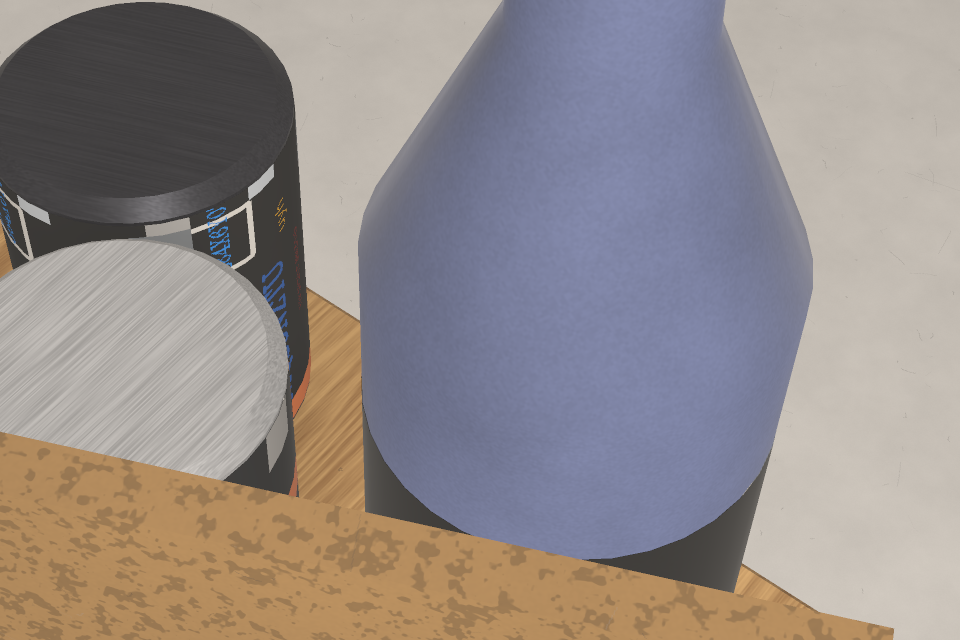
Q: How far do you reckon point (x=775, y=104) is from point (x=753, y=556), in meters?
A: 0.424
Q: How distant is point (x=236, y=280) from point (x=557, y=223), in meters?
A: 0.147
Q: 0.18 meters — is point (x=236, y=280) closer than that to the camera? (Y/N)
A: N
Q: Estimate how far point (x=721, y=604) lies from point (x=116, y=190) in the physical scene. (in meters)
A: 0.229
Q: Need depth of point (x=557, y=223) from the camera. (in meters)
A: 0.271
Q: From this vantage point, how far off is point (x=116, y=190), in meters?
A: 0.418
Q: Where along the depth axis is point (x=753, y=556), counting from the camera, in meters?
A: 1.209
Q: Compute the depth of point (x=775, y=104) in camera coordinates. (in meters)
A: 1.475
